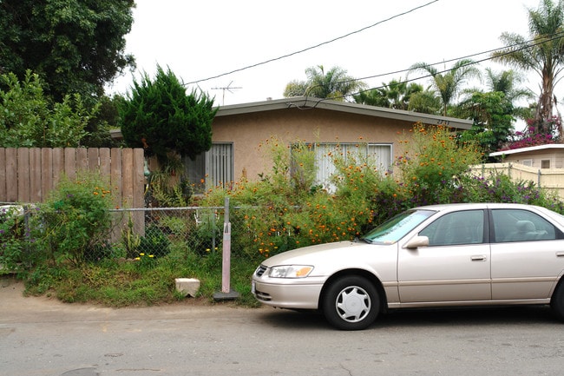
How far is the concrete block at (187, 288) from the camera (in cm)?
783.6
